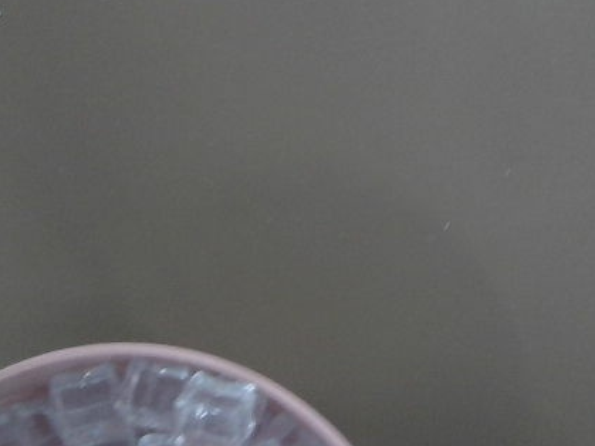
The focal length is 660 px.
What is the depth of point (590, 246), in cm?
32.3
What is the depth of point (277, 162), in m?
0.331
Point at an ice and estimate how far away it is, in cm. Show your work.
Pixel: (216, 408)
Edges: (176, 406), (253, 426)
Size in pixels = √((253 - 176)² + (426 - 406)²) = 80 px
Physical size ≈ 2.9 cm
Depth = focal length × physical size / size in pixels = 660 × 2.9 / 80 = 23.9 cm
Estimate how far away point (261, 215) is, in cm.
32.8
